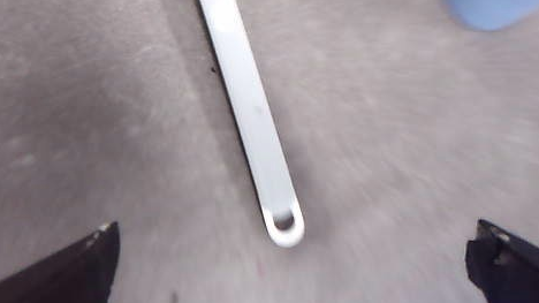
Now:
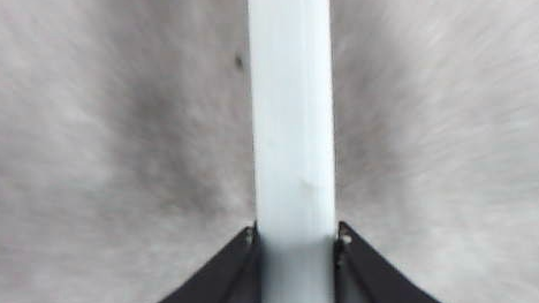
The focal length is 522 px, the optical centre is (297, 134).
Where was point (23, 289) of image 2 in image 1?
[75, 205]
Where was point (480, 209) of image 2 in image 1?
[355, 148]
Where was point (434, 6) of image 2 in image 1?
[317, 43]
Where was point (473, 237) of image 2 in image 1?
[354, 163]
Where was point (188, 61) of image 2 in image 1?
[180, 68]
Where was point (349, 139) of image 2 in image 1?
[278, 111]
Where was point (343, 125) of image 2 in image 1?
[274, 103]
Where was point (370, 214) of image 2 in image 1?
[294, 152]
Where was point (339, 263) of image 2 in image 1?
on the gripper
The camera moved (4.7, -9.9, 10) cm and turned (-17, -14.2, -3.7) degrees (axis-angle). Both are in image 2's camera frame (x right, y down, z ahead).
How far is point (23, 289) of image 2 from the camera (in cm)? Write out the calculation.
Match in image 1: (75, 205)
Lens distortion: small
With the camera's turn undone = (75, 205) rotated by (17, 14.2, 3.7) degrees = (217, 39)
Disparity in y = 39 - 289 = -250 px
Pixels from centre = 39 - 134 = -95 px
Depth = (focal length × move down - pixels from centre × move ahead) / disparity = (522 × (-9.9) - (-95) × 10) / (-250) = (-5167.8 - (-950)) / (-250) = -4217.8 / (-250) = 16.9 cm
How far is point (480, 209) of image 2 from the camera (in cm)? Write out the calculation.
Match in image 1: (355, 148)
Lens distortion: small
With the camera's turn undone = (355, 148) rotated by (17, 14.2, 3.7) degrees = (503, -7)
Disparity in y = -7 - 209 = -216 px
Pixels from centre = -7 - 134 = -141 px
Depth = (focal length × move down - pixels from centre × move ahead) / disparity = (522 × (-9.9) - (-141) × 10) / (-216) = (-5167.8 - (-1410)) / (-216) = -3757.8 / (-216) = 17.4 cm
